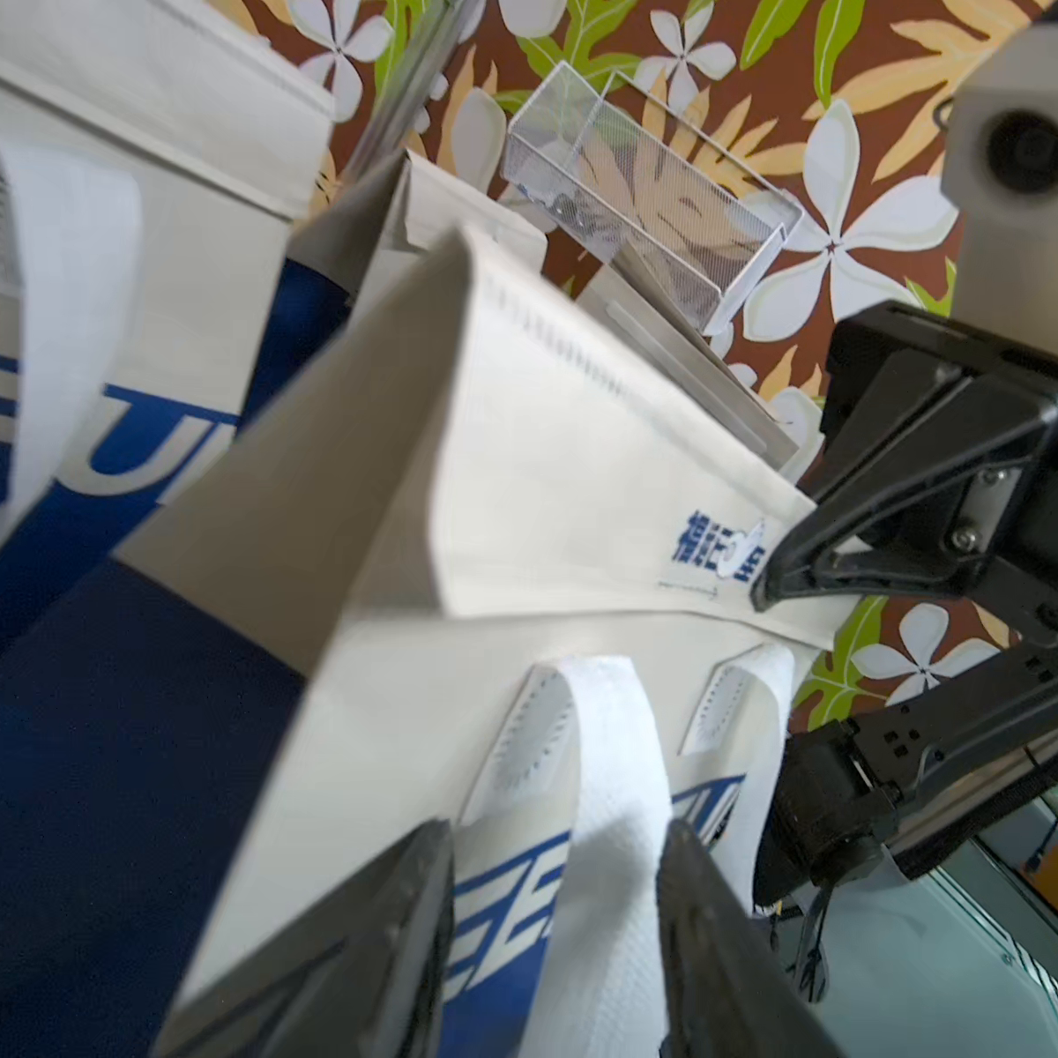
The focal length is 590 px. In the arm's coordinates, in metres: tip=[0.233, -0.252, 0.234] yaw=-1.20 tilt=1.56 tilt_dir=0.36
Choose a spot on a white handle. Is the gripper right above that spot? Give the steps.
White handle: pixel (616, 823)
Going straight down, the gripper lands at: (563, 855)
Error right in the picture ≈ 0.004 m
Error up in the picture ≈ 0.002 m
Picture right, in the arm's axes = (cos(yaw), sin(yaw)) = (cos(-1.20), sin(-1.20)) = (0.362, -0.932)
Picture up, in the arm's axes = (-sin(yaw), cos(yaw)) = (0.932, 0.362)
Move = error right × picture right + error up × picture up = 0.004 × (0.362, -0.932) + 0.002 × (0.932, 0.362) = (0.003, -0.003) m
Target = tip + move = (0.233, -0.252) + (0.003, -0.003) = (0.236, -0.255) m
Length of the move = √(0.003² + (-0.003)²) = 0.004 m
Lined up (within 0.02 m)? 0.004 < 0.02, so yes
